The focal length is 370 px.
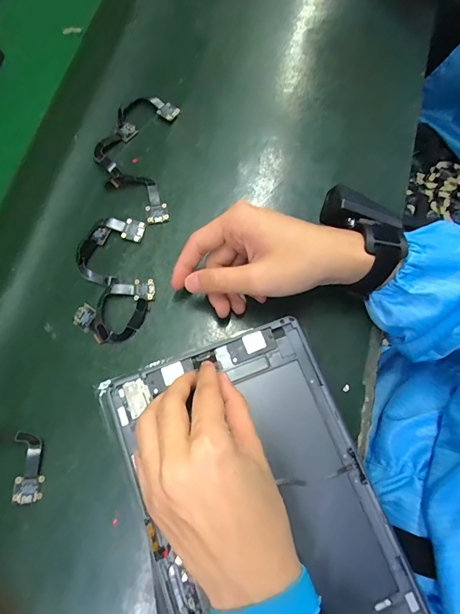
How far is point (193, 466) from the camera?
0.202m

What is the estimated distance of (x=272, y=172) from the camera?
37.9 cm

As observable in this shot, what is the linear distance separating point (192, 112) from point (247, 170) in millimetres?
121

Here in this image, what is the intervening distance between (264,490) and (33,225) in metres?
0.322

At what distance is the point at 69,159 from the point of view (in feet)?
1.256

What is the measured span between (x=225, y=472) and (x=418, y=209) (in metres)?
0.615

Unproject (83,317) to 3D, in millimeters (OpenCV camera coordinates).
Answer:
(-134, 10, 336)

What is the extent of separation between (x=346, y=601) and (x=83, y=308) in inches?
12.21

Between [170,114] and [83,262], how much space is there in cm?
18.5

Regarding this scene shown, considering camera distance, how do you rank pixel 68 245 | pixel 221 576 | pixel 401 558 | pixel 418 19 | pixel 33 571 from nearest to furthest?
pixel 221 576 → pixel 401 558 → pixel 33 571 → pixel 68 245 → pixel 418 19

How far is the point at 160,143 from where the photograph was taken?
1.301 ft

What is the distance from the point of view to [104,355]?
333 millimetres

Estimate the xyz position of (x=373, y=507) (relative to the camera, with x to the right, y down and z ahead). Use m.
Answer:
(0.107, 0.149, 0.275)

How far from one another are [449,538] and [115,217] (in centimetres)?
40.9

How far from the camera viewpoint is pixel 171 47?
494 millimetres

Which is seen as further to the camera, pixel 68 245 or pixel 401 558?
pixel 68 245

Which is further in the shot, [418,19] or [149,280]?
[418,19]

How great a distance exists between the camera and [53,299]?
1.127 ft

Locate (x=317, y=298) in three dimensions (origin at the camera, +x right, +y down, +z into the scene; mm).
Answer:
(84, -8, 354)

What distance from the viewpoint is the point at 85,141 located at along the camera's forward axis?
38.9 centimetres

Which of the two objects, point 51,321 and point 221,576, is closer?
point 221,576

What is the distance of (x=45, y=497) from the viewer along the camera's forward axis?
302 millimetres

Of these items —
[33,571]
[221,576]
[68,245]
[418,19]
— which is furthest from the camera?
[418,19]
